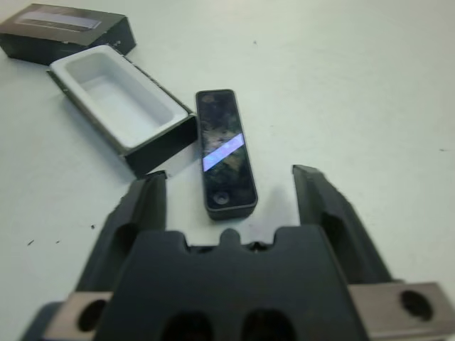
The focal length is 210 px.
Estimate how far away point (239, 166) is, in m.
0.111
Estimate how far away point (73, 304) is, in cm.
5.0
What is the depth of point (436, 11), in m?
0.265
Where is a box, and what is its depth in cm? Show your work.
Location: (144, 122)
Edge pixels: (94, 126), (151, 78)
Size in pixels = √((151 − 94)² + (126 − 78)²) = 75 px
Physical size ≈ 4.8 cm
Distance = focal length × physical size ÷ size in pixels = 210 × 4.8 ÷ 75 = 13.4 cm
